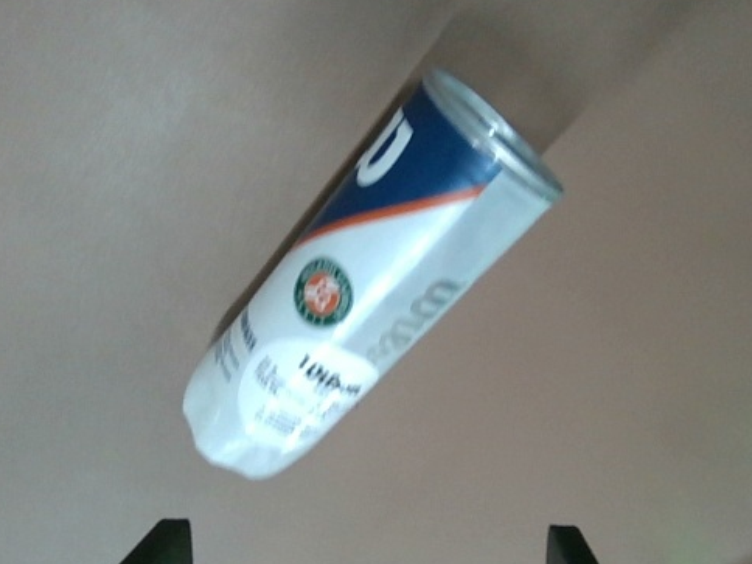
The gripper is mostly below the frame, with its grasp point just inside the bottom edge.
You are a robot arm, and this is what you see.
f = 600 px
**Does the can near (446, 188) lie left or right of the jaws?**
Right

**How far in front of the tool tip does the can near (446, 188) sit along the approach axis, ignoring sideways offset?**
7.1 cm

